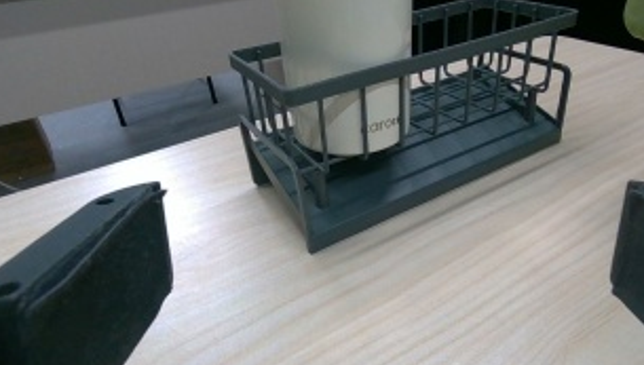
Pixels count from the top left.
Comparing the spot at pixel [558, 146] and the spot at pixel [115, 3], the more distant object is the spot at pixel [115, 3].
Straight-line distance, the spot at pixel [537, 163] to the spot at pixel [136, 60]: 138.8 centimeters.
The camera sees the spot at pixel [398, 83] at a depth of 26.6 centimeters.
